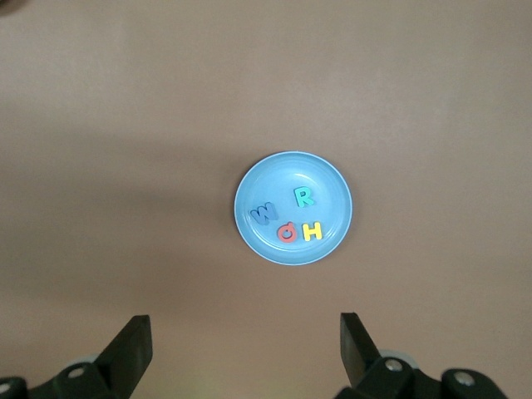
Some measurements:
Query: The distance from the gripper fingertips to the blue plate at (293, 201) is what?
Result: approx. 40.2 centimeters
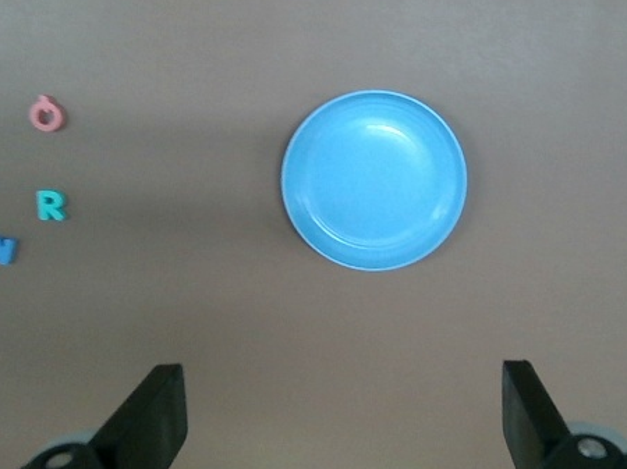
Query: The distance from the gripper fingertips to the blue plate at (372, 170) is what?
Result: approx. 43.7 centimeters
